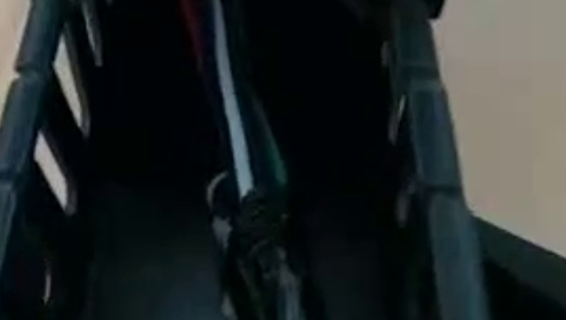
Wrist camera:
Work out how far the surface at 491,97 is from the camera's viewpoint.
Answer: approx. 0.130 meters
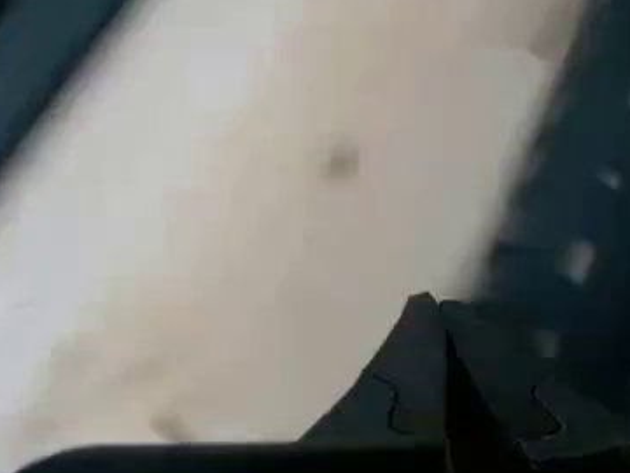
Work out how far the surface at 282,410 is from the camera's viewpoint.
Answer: approx. 0.185 meters
